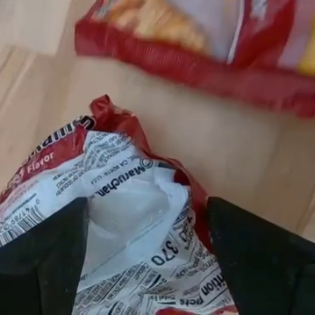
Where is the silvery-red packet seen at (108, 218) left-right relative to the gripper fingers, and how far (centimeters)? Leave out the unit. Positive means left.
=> 1.6
